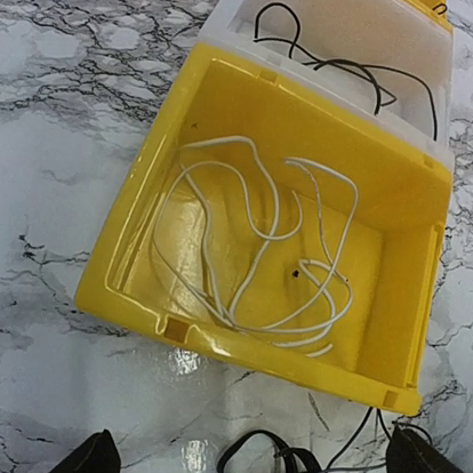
Would nudging the camera leftward bring the white translucent bin near (352,18) closer to the middle of the view?
a. yes
b. no
b. no
After spinning the image a full circle, would the white translucent bin near (352,18) lie right or left of centre?
a. right
b. left
a. right
